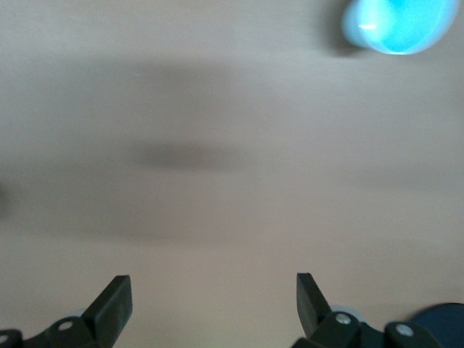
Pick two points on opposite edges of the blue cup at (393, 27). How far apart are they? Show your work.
True size ≈ 12.5 cm
Edges: (342, 27), (449, 27)
Size in the image = 449 - 342 = 107 px
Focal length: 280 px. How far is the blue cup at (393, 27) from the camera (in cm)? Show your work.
Distance from the camera = focal length · true size / size in the image = 280 · 12.5 / 107 = 32.7 cm
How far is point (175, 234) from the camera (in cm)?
45.1
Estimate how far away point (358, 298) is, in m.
0.490
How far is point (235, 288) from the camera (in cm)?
49.0
